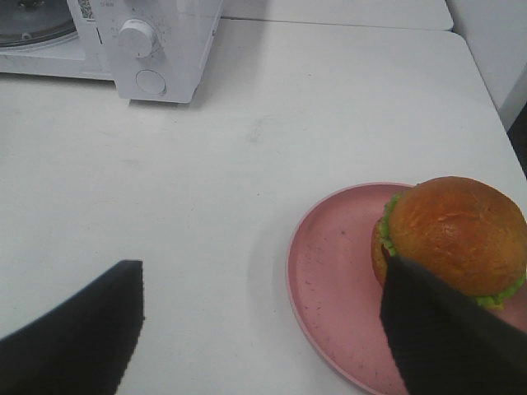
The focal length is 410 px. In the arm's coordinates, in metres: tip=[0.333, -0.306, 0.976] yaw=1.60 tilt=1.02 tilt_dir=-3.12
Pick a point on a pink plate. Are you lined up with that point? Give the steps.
Pink plate: at (329, 272)
Spot straight below the gripper: below the picture
Error right in the picture ≈ 0.073 m
Error up in the picture ≈ 0.117 m
Picture right, in the arm's axes = (cos(yaw), sin(yaw)) = (cos(1.60), sin(1.60)) = (-0.029, 1.000)
Picture up, in the arm's axes = (-sin(yaw), cos(yaw)) = (-1.000, -0.029)
Move = error right × picture right + error up × picture up = 0.073 × (-0.029, 1.000) + 0.117 × (-1.000, -0.029) = (-0.119, 0.070) m
New position = tip + move = (0.333, -0.306) + (-0.119, 0.070) = (0.214, -0.236) m
Length of the move = √((-0.119)² + 0.070²) = 0.138 m
Lined up (within 0.02 m)? 0.138 ≥ 0.02, so no
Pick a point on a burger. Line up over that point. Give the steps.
Burger: at (457, 234)
Spot straight below the gripper: below the picture
Error right in the picture ≈ 0.145 m
Error up in the picture ≈ 0.100 m
Picture right, in the arm's axes = (cos(yaw), sin(yaw)) = (cos(1.60), sin(1.60)) = (-0.029, 1.000)
Picture up, in the arm's axes = (-sin(yaw), cos(yaw)) = (-1.000, -0.029)
Move = error right × picture right + error up × picture up = 0.145 × (-0.029, 1.000) + 0.100 × (-1.000, -0.029) = (-0.104, 0.142) m
New position = tip + move = (0.333, -0.306) + (-0.104, 0.142) = (0.229, -0.164) m
Length of the move = √((-0.104)² + 0.142²) = 0.176 m
Lined up already (within 0.02 m)? 0.176 ≥ 0.02, so no
